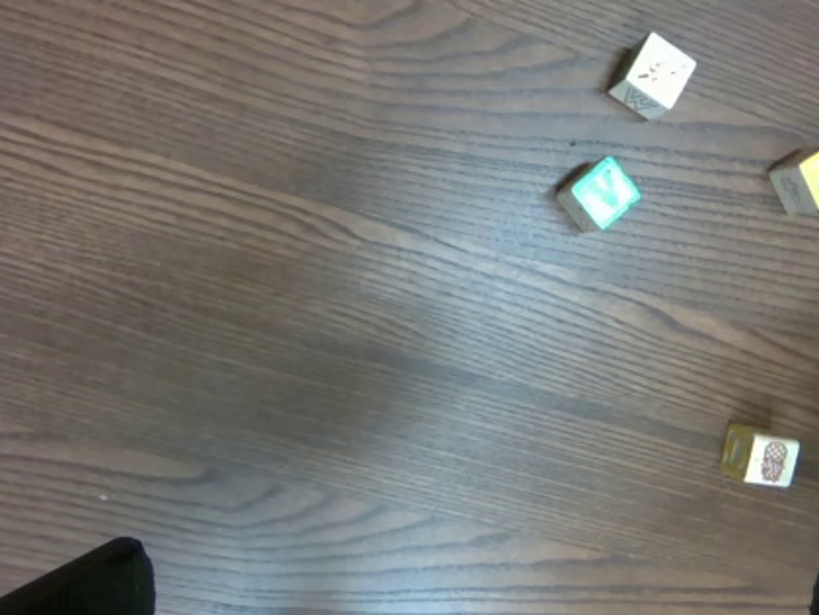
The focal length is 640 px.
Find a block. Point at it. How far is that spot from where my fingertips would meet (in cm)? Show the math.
Where the fingertips would meet: pixel (466, 575), depth ≈ 9.5 cm
Block: pixel (650, 80), depth ≈ 33.7 cm
Ahead = object depth - fingertip depth = 33.7 - 9.5 = 24.2 cm
Right of the fingertips ≈ 9.6 cm
Down from the fingertips ≈ -17.8 cm
Distance = √(ahead² + right² + down²) = √(24.2² + 9.6² + (-17.8)²) = 31.5 cm
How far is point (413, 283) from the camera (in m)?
0.363
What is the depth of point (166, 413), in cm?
35.3
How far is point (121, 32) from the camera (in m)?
0.324
